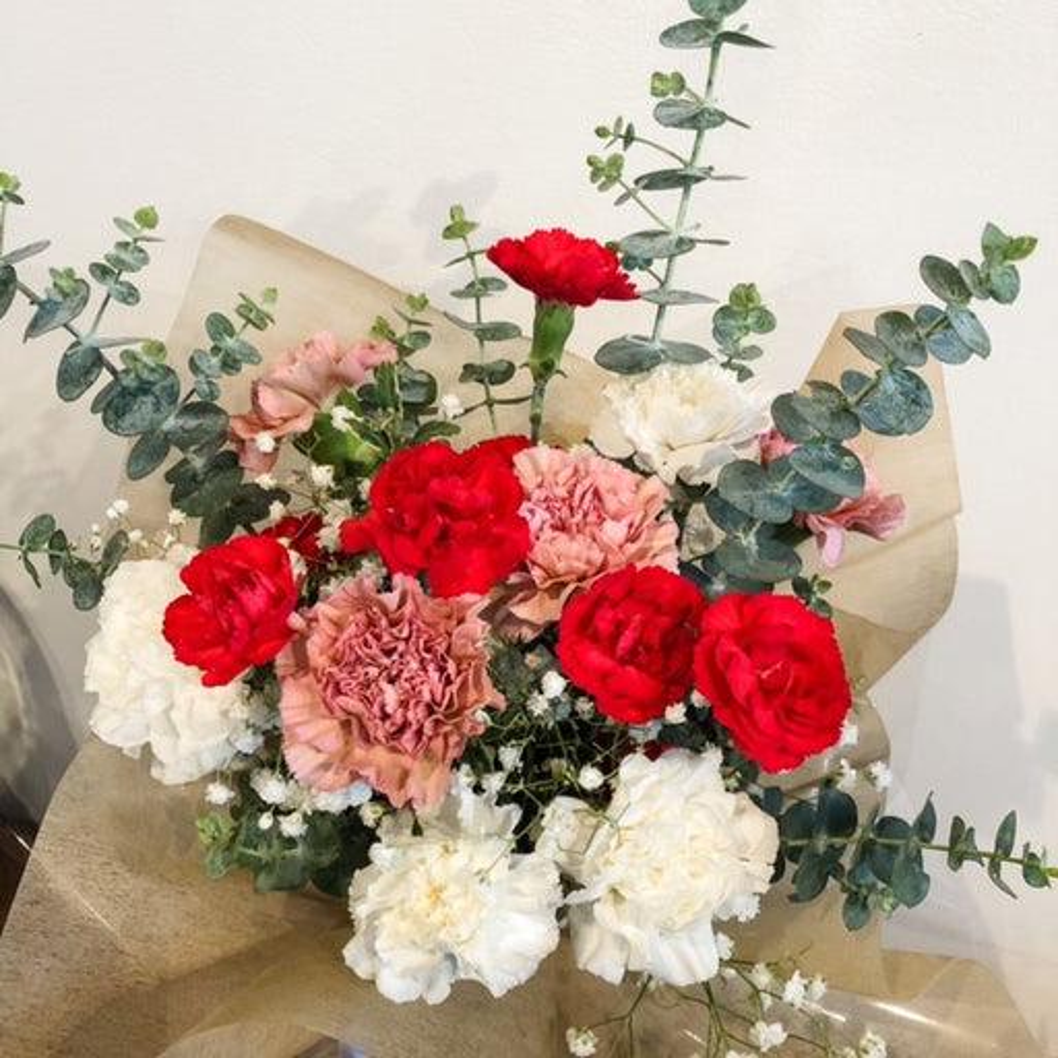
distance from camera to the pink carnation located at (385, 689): 52 cm
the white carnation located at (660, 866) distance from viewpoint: 53 cm
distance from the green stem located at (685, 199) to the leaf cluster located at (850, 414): 12 cm
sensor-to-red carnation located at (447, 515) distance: 52 cm
